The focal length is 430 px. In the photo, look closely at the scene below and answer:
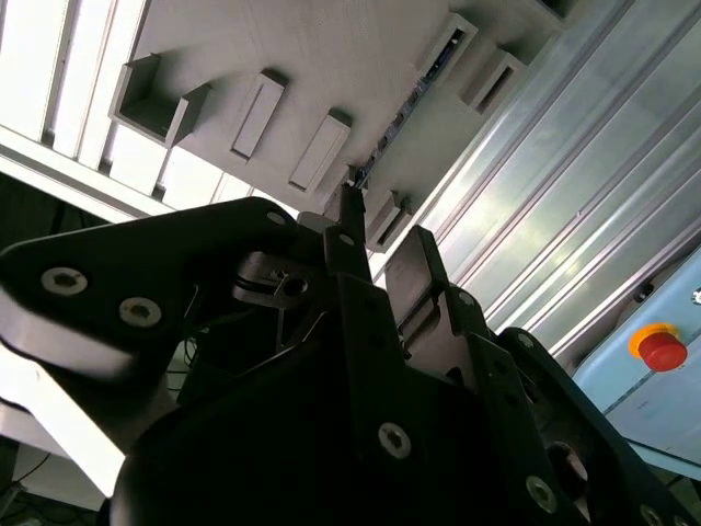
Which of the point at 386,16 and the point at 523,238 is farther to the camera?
the point at 523,238

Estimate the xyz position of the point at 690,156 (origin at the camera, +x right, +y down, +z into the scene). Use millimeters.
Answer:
(233, -71, 292)

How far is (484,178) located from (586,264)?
4.54 inches

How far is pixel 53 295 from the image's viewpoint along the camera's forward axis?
2.56 inches

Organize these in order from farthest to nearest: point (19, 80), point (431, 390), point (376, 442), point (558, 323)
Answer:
point (558, 323) > point (19, 80) > point (431, 390) > point (376, 442)

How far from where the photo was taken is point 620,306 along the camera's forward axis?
35.7 cm

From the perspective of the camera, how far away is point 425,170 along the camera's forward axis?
0.30m

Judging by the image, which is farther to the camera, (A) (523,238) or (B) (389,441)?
(A) (523,238)

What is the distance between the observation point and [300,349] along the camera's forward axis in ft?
0.27

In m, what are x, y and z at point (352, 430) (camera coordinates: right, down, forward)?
(0.000, 0.025, 0.065)

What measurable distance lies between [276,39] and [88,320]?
0.24 m

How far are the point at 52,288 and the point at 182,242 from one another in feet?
0.09

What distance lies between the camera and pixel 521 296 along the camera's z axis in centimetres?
35.7

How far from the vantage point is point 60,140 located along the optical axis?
29.8 cm

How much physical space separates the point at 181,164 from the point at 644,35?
1.005 feet

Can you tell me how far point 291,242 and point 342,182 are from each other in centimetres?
19.2

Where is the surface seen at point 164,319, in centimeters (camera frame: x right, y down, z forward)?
(-3.0, 1.0, 7.0)

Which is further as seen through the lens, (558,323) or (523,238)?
(558,323)

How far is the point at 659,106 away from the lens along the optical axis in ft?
0.90

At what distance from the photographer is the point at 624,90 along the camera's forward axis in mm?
271

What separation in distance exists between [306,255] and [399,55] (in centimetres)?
19.4

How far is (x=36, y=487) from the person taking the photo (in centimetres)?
180.9

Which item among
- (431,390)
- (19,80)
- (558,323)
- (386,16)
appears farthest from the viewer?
(558,323)
